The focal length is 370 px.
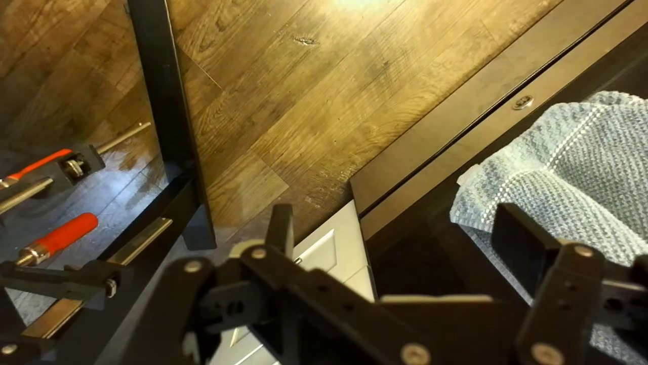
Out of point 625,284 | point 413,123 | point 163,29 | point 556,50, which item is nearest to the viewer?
point 625,284

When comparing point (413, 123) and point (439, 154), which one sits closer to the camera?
point (439, 154)

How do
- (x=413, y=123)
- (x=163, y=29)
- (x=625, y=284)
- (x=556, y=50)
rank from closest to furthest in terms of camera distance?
(x=625, y=284) < (x=556, y=50) < (x=163, y=29) < (x=413, y=123)

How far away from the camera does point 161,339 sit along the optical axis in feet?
0.27

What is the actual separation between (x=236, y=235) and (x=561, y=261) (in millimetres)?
1005

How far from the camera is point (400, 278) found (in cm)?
58.3

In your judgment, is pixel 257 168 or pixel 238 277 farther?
pixel 257 168

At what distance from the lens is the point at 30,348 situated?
0.25 meters

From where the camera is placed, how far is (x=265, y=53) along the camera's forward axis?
0.88 m

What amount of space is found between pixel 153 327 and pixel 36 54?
108.4cm

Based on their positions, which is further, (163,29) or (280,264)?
(163,29)

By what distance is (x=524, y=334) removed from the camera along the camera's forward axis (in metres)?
0.07

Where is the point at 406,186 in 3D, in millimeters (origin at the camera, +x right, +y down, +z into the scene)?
(157, 7, 728)

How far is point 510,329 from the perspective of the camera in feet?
0.28

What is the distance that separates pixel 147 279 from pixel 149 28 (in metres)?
0.52

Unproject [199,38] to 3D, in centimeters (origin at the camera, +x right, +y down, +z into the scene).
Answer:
(-29.5, -33.8, 86.7)

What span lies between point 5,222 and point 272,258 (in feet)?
4.20

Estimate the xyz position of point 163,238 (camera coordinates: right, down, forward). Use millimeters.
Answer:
(-315, 107, 719)

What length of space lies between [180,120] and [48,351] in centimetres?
67.6

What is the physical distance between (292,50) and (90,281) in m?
0.70

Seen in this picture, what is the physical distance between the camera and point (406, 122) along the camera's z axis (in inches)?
37.53

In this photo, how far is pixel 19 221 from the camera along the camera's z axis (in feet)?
3.40

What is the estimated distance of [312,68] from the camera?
89.9 cm
